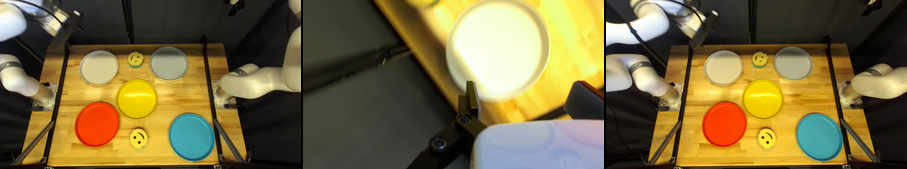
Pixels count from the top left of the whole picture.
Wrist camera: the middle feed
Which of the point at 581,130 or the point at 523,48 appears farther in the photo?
the point at 523,48

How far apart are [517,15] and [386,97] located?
0.410 metres

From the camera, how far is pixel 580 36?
1.252 feet

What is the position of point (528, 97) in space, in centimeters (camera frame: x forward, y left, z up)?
(46.0, -20.8, -3.1)

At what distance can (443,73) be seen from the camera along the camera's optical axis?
483mm

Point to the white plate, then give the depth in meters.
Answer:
(498,48), 0.426 meters

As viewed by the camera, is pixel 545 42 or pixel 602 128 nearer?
pixel 602 128

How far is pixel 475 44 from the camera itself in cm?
43.5

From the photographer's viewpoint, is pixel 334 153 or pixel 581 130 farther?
pixel 334 153

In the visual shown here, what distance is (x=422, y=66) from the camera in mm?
535

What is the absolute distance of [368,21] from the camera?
20.21 inches

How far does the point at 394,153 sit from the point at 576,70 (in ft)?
1.671

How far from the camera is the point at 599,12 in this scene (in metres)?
0.358

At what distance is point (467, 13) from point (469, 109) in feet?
1.154

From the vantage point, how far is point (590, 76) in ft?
1.332

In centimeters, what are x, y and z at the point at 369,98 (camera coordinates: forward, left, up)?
(44.8, 22.8, -3.2)

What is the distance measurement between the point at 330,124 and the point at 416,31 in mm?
306

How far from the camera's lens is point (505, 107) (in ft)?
1.600
